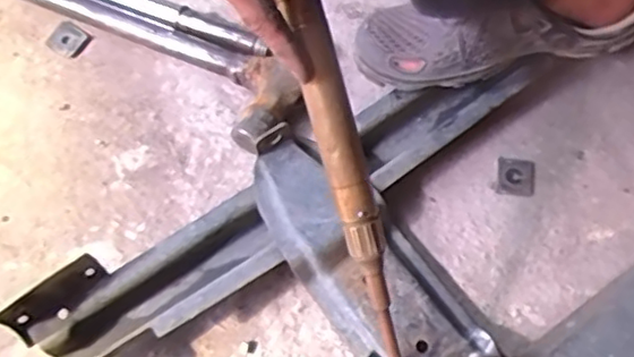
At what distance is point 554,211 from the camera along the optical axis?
568mm

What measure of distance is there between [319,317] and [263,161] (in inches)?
5.51

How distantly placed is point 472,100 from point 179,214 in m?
0.288

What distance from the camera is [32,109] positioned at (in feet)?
2.189

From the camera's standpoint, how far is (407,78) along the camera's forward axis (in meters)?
0.569

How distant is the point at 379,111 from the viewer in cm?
58.0

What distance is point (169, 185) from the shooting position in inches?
24.48

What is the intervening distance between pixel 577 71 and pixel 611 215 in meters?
0.151

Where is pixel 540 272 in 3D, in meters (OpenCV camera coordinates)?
(0.193, 0.081, 0.548)

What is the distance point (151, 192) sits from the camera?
62.2cm

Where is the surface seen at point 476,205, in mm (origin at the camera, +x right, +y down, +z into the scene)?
(143, 24, 578)

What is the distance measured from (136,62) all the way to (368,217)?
13.78 inches

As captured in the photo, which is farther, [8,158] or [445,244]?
[8,158]

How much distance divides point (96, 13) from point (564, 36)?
0.444 meters

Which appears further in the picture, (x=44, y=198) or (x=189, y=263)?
(x=44, y=198)

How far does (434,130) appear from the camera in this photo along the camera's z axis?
581 millimetres

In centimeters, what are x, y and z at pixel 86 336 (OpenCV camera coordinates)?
(-17.9, 12.4, 54.2)

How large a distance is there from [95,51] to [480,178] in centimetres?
39.8

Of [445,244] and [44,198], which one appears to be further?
[44,198]

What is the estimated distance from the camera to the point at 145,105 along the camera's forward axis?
65.6 centimetres

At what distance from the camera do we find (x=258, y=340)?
559 millimetres
